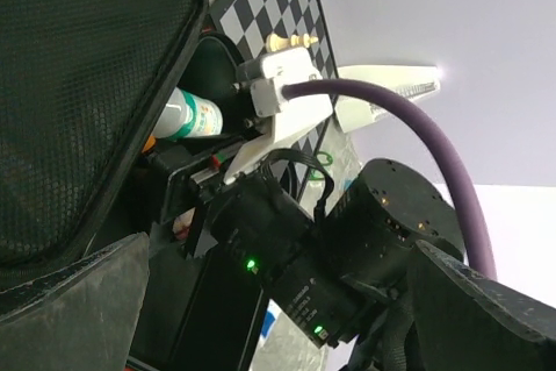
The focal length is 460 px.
[INFO] Euclidean distance to the white bottle located at x=189, y=115 from fingertips: 26 cm.
